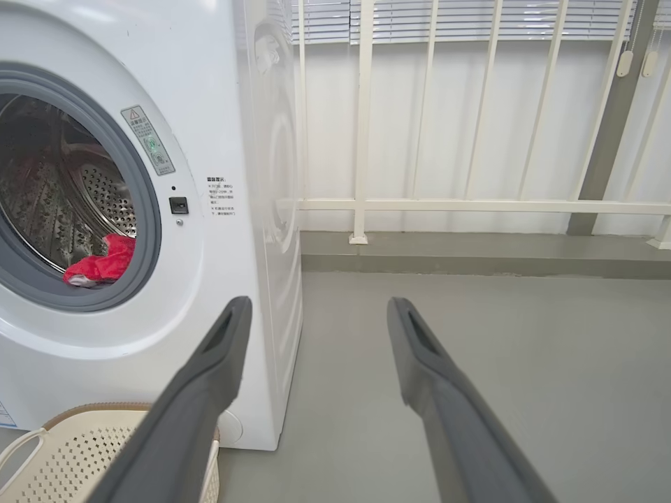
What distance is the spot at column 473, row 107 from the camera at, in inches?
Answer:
approx. 45.9 inches
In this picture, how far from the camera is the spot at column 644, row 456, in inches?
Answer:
approx. 23.3 inches
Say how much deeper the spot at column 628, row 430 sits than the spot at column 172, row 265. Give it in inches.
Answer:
approx. 7.9 inches
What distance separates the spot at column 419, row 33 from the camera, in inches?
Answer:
approx. 41.1 inches
